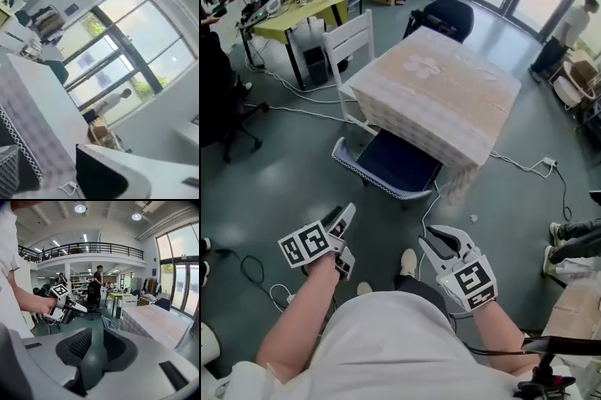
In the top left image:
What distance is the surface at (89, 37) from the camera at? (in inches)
156.4 inches

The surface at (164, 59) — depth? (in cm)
421.1 centimeters

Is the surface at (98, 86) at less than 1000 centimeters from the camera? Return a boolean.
True

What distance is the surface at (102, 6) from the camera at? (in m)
3.872 meters

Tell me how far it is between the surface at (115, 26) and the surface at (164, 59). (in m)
1.866 meters

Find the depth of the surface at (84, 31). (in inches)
155.0 inches

